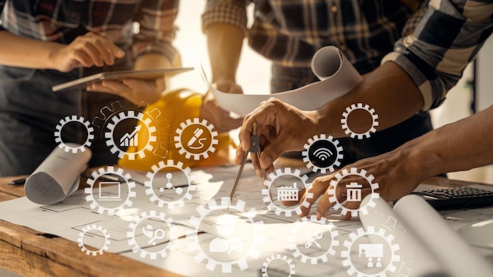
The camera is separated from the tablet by 5 ft.
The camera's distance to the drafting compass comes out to 4 ft.
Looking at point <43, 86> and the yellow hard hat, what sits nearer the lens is the yellow hard hat.
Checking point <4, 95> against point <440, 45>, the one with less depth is point <440, 45>.
